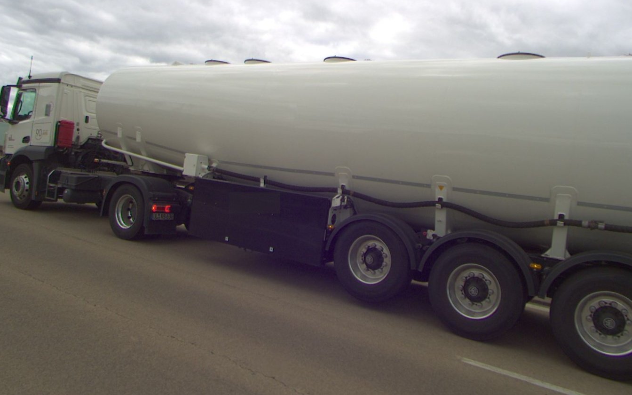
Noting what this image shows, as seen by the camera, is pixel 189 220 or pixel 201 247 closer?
pixel 189 220

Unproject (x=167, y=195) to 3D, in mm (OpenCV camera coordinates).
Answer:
(-2495, -30, 7776)

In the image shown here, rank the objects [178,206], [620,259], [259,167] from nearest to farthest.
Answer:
[620,259] < [259,167] < [178,206]

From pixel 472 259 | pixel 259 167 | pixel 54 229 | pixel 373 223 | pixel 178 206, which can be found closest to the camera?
pixel 472 259

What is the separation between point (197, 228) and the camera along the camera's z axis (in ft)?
29.1

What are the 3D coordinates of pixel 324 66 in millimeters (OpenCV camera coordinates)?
(135, -1922, 6996)

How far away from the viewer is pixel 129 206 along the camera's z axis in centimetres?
832

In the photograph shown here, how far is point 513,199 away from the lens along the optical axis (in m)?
5.28

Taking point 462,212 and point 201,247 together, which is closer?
point 462,212

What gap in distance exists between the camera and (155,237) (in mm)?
7899

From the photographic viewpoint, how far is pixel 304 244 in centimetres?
651

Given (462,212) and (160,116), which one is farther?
(160,116)

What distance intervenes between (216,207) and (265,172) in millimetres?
920

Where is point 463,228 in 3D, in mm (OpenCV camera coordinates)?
(1882, 373, 5936)

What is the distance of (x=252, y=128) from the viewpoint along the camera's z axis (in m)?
7.10

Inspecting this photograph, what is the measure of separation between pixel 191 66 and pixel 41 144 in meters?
3.84

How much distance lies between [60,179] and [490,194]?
28.2 feet

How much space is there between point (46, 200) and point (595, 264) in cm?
986

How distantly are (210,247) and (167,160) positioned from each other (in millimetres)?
1778

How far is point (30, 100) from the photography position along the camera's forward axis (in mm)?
10544

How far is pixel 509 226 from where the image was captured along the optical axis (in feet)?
18.2

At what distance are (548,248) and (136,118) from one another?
7233mm

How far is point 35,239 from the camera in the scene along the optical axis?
294 inches
